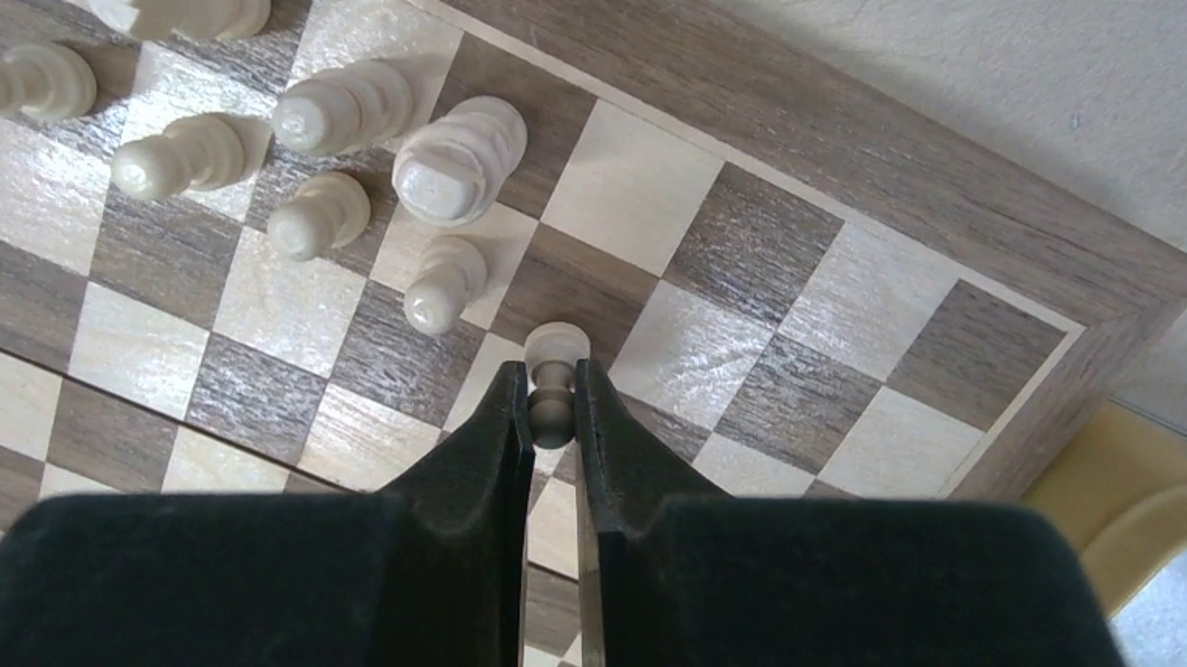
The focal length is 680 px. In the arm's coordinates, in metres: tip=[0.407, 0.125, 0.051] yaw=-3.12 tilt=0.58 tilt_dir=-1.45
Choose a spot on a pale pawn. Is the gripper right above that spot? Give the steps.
Pale pawn: pixel (36, 83)
Where the gripper would land: (557, 349)
Gap right in the image ≈ -0.102 m
Gap up in the image ≈ 0.061 m
Image right, in the arm's axes = (cos(yaw), sin(yaw)) = (cos(-3.12), sin(-3.12)) = (-1.000, -0.022)
Image up, in the arm's axes = (-sin(yaw), cos(yaw)) = (0.022, -1.000)
Move = gap right × image right + gap up × image up = -0.102 × (-1.000, -0.022) + 0.061 × (0.022, -1.000) = (0.103, -0.059) m
Target = tip + move = (0.407, 0.125) + (0.103, -0.059) = (0.510, 0.066) m
Length of the move = √(0.103² + (-0.059)²) = 0.119 m
Lined up (within 0.02 m)? 0.119 ≥ 0.02, so no
